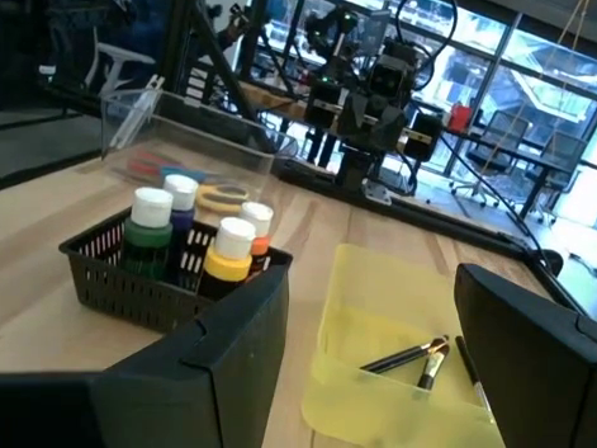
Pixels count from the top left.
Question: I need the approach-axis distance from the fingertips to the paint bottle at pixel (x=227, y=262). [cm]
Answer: The forward offset of the paint bottle at pixel (x=227, y=262) from the gripper's fingertips along the gripper's pointing direction is 17.3 centimeters.

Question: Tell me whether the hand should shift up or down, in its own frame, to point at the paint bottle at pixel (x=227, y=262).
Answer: For pointing at the paint bottle at pixel (x=227, y=262), the required vertical shift in the gripper's frame is down.

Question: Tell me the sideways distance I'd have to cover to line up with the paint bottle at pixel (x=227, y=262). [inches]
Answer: Centering the tool tip on the paint bottle at pixel (x=227, y=262) calls for a sideways translation of 3.7 inches left.

